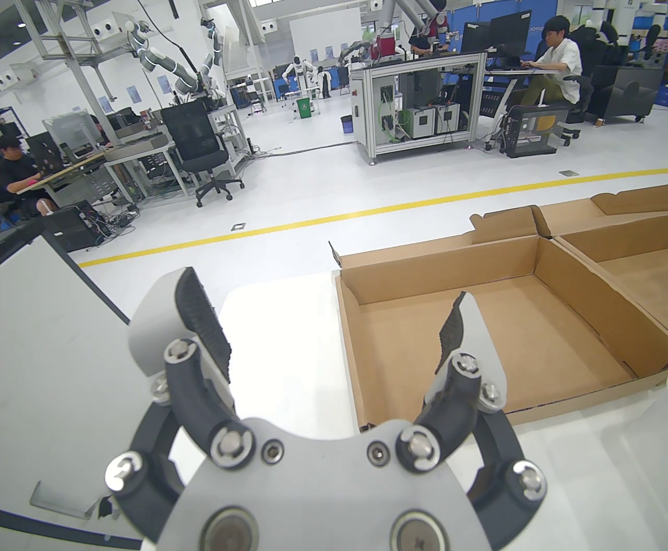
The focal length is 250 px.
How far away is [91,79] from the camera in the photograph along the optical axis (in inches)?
124.50

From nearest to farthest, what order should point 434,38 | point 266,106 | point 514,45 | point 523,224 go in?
point 523,224, point 514,45, point 434,38, point 266,106

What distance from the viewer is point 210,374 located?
0.270 feet

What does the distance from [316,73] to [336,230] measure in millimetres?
5614

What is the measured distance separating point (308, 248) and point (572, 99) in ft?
10.755

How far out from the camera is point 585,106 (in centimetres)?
275.8

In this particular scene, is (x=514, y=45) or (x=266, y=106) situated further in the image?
(x=266, y=106)

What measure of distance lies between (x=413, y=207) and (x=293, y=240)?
1.035 meters

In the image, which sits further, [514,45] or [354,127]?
[354,127]

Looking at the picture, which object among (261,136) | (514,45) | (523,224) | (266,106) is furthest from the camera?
(266,106)

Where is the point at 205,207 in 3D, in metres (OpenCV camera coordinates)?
(-1.411, -0.842, 2.887)

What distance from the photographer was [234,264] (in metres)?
1.903

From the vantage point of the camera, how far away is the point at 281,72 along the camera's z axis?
5.665 metres

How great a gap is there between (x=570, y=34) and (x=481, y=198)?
2.333 meters

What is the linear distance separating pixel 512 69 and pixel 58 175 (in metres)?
5.060

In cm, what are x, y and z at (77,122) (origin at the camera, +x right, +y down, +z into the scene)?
(-323.1, -204.8, 294.3)

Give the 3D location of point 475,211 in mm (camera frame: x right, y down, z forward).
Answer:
(1158, -527, 1892)

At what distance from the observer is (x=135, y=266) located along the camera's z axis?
214.1cm

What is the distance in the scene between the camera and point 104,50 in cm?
308.3

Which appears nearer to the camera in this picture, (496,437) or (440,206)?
(496,437)

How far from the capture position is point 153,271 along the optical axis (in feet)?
6.650

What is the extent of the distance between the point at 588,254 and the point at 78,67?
5010 mm

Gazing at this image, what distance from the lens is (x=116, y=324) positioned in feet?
1.675
